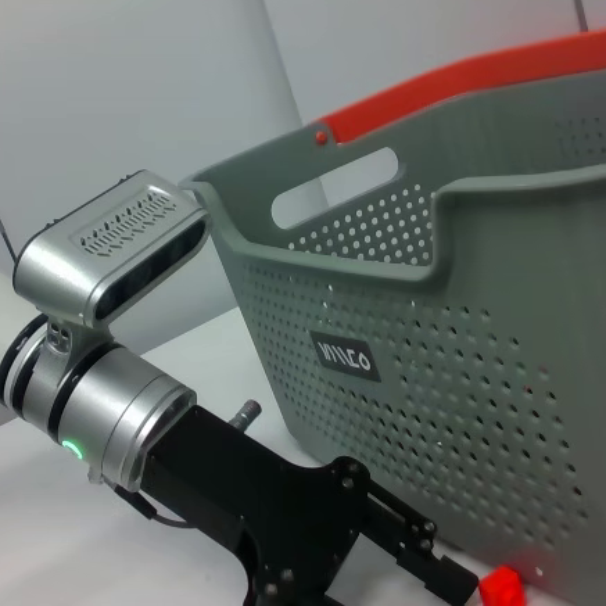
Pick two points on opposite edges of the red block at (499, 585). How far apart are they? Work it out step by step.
Actual size ~ 1.9 cm
Opposite edges: (479, 585), (523, 585)
Size in the image = 523 - 479 = 44 px
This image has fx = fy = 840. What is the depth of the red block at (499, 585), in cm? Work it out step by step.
Depth = focal length * actual size / size in the image = 840 * 1.9 / 44 = 36.3 cm
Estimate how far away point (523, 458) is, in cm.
33.3
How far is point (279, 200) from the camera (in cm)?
93.9
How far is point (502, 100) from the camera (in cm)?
59.3
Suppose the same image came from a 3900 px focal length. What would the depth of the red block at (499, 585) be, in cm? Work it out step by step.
Depth = focal length * actual size / size in the image = 3900 * 1.9 / 44 = 168.4 cm
